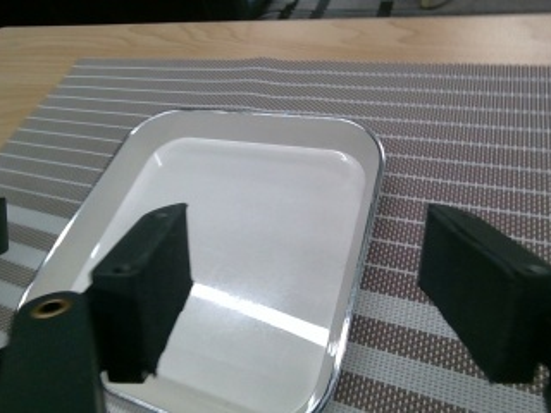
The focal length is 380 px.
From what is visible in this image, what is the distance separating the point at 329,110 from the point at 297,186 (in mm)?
57

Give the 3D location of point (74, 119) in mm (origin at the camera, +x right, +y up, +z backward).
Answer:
(-153, 66, -283)

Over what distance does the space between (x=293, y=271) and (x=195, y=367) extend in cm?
5.9

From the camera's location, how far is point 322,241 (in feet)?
0.580

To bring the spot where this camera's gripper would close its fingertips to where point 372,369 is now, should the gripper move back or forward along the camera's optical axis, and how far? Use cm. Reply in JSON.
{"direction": "forward", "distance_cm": 3.0}

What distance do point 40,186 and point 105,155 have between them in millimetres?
48

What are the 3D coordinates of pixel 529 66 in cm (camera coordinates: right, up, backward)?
(14.2, 7.8, -20.7)

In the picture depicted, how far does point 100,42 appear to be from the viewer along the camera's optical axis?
0.344 meters

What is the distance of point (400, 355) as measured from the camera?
14.3cm

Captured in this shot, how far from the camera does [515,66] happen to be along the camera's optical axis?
0.209 meters

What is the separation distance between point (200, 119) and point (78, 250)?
10.0 cm

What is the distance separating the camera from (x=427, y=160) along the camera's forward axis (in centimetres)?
18.8

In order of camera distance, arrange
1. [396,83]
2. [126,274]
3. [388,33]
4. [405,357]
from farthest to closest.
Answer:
[388,33] → [396,83] → [405,357] → [126,274]

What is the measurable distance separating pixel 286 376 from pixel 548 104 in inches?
7.30

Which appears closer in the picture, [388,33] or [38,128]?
[388,33]

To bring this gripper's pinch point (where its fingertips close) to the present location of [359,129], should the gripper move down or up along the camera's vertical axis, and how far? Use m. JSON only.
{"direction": "up", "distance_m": 0.044}

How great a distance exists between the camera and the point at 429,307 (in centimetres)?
15.0

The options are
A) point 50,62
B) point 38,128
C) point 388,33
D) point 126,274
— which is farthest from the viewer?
point 50,62

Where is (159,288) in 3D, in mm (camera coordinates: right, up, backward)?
(-24, -17, -76)

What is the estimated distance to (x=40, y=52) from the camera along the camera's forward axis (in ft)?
1.186

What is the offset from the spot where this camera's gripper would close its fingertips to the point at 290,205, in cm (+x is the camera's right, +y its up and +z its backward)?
(-0.1, 0.7, -8.1)

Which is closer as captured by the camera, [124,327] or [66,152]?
[124,327]

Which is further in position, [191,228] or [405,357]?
[191,228]

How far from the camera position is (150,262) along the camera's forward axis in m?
0.072

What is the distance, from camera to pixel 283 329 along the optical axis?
159 mm

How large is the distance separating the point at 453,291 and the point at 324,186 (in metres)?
0.114

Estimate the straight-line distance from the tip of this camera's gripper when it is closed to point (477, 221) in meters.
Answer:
0.046
